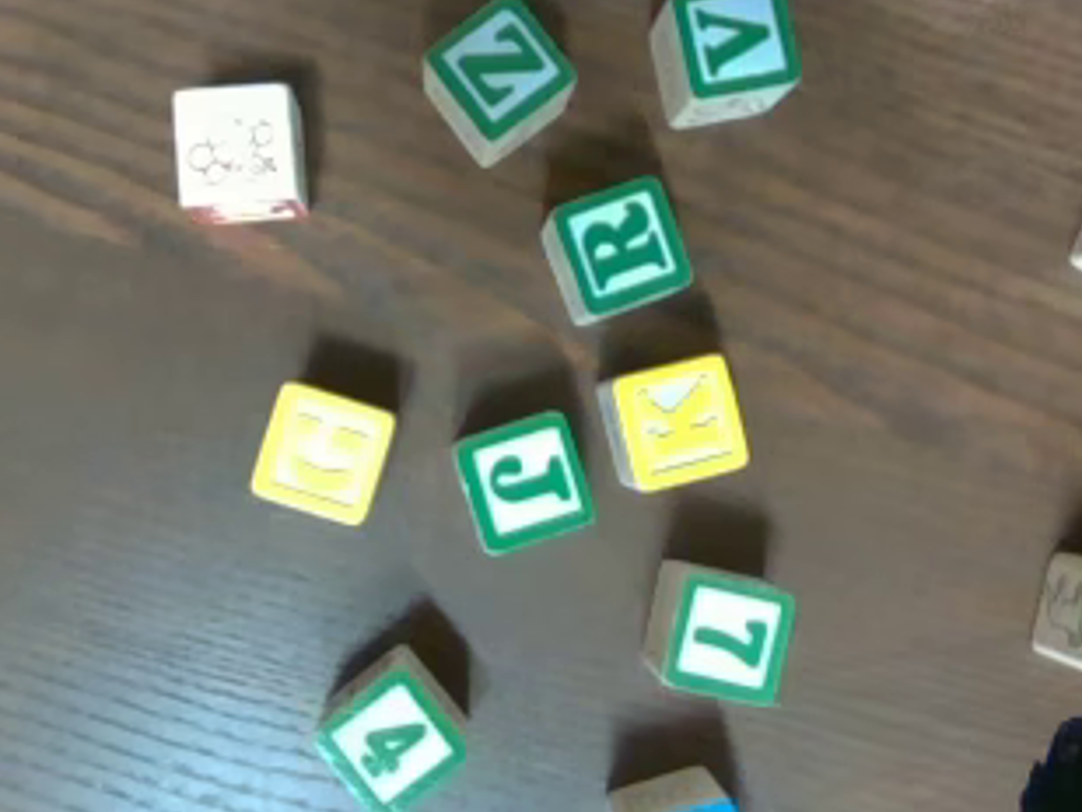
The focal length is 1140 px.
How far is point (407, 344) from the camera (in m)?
0.321
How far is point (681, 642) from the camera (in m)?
0.291
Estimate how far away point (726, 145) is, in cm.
32.6
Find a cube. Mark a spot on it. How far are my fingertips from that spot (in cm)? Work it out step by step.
Where the fingertips would meet: at (461, 789), depth ≈ 9.5 cm
Cube: at (502, 71), depth ≈ 29.3 cm
Forward = object depth − fingertip depth = 29.3 − 9.5 = 19.8 cm
Right of the fingertips ≈ 0.8 cm
Down from the fingertips ≈ -11.5 cm
Total distance = √(forward² + right² + down²) = √(19.8² + 0.8² + (-11.5)²) = 22.9 cm
